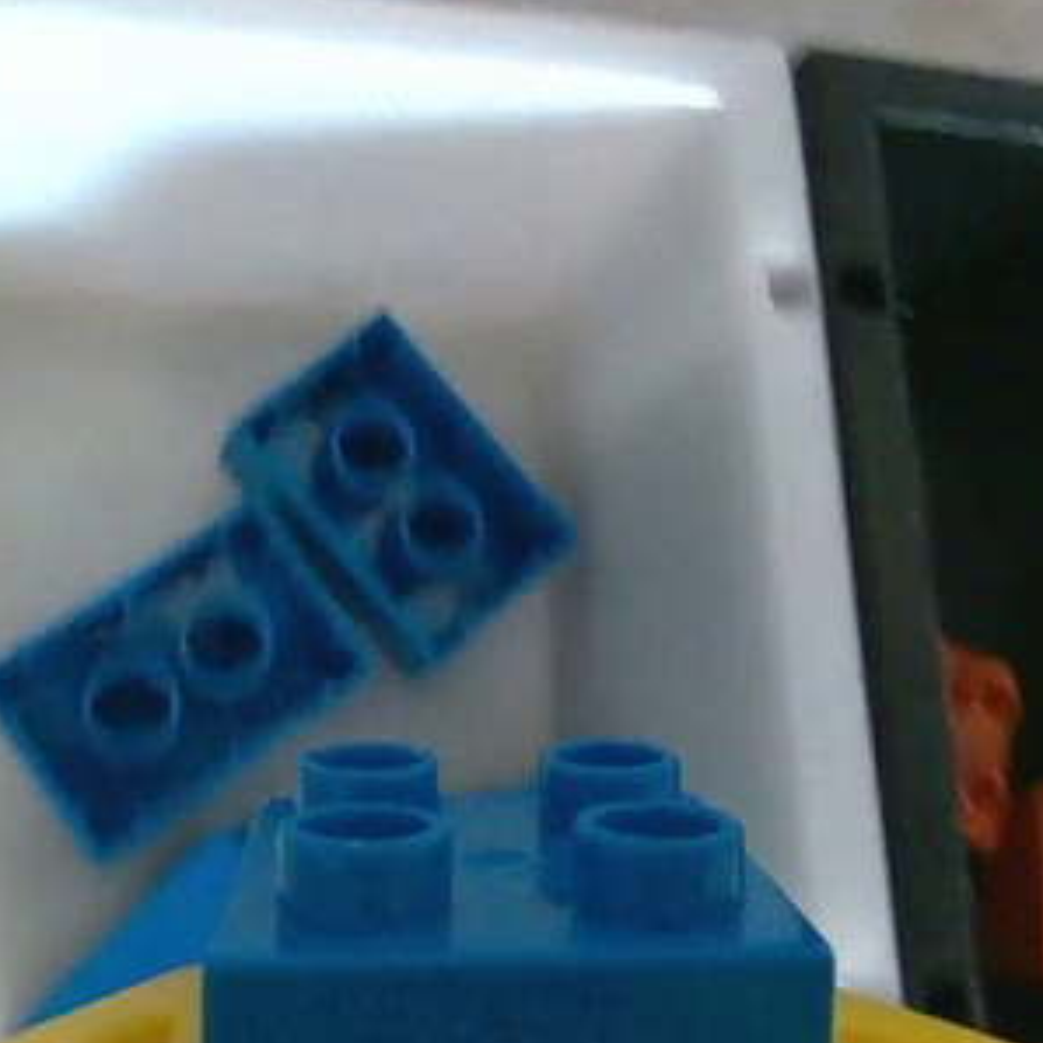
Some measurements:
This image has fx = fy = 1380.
Q: How much length does the smooth-sided blue block at pixel (418,512) have in cm?
A: 4.7 cm.
Q: How wide is the smooth-sided blue block at pixel (418,512) from the gripper's point of view in cm?
A: 3.3 cm.
Q: What's the distance to the blue brick at pixel (516,1030) from the camera position in cm?
A: 6.6 cm.
